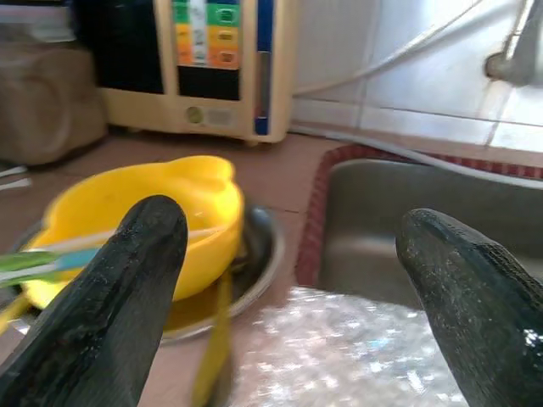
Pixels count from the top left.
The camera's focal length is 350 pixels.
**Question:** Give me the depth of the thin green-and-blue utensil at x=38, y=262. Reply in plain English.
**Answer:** Seen from the camera, the thin green-and-blue utensil at x=38, y=262 lies at a depth of 5.3in.

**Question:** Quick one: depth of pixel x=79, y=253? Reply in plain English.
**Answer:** The distance between the lens and pixel x=79, y=253 is 5.8in.

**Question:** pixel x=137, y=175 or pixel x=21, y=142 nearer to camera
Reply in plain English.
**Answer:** Of pixel x=137, y=175 and pixel x=21, y=142, the camera is closer to pixel x=137, y=175.

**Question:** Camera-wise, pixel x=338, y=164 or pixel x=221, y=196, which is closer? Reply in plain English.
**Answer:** Comparing how far pixel x=338, y=164 and pixel x=221, y=196 are from the camera, the nearer is pixel x=221, y=196.

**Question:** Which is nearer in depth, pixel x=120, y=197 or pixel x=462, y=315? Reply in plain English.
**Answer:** Checking pixel x=120, y=197 against pixel x=462, y=315, the one with less depth is pixel x=462, y=315.

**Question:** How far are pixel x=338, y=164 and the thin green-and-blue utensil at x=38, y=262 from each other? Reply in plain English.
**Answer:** The vector from pixel x=338, y=164 to the thin green-and-blue utensil at x=38, y=262 has a length of 13.9in.

